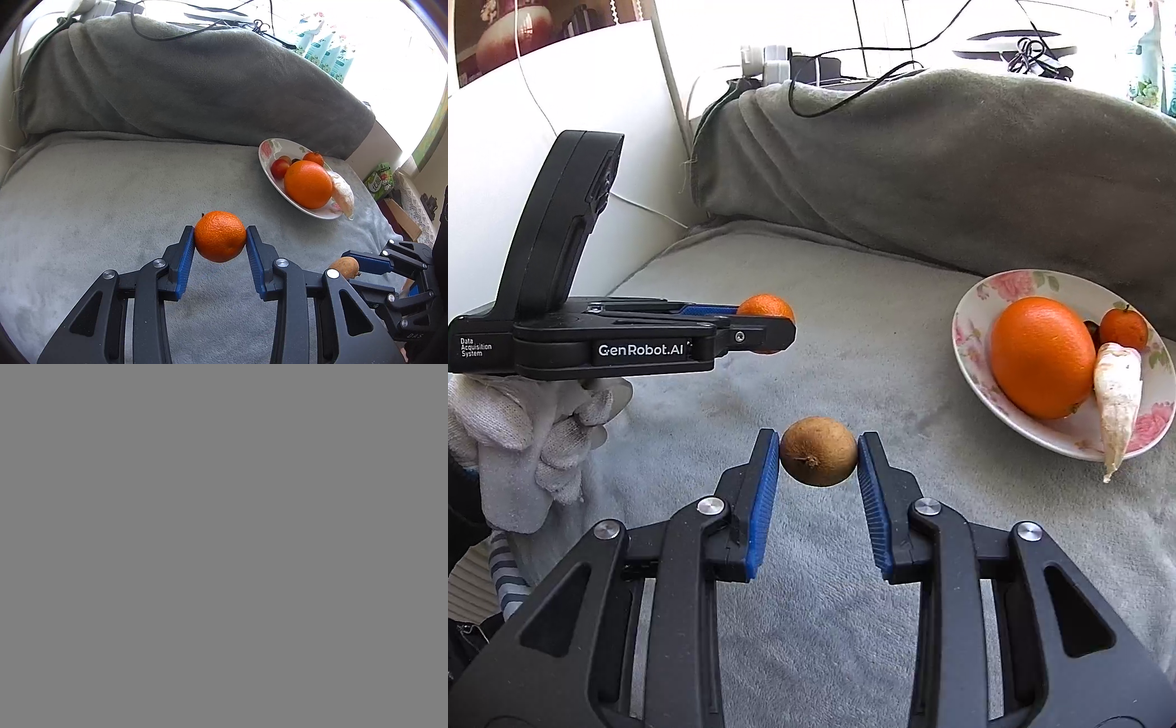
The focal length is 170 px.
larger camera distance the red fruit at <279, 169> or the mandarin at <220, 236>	the red fruit
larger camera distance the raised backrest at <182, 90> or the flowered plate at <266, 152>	the flowered plate
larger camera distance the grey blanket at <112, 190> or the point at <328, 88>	the point at <328, 88>
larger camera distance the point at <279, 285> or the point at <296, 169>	the point at <296, 169>
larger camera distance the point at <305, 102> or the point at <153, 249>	the point at <305, 102>
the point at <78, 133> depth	8 in
